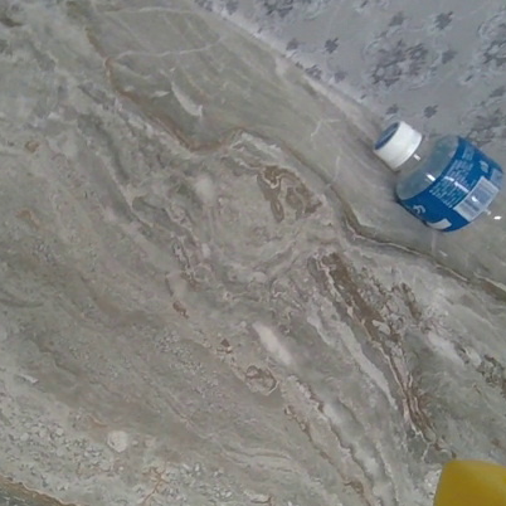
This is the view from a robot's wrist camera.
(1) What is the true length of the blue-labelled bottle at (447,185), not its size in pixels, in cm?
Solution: 9.6 cm
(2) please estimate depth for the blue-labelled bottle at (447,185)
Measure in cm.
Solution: 36.2 cm
